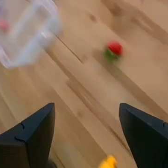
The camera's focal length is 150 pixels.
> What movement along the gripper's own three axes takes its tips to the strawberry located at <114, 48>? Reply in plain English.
The move is 5.8 cm right, 1.9 cm up and 18.8 cm forward.
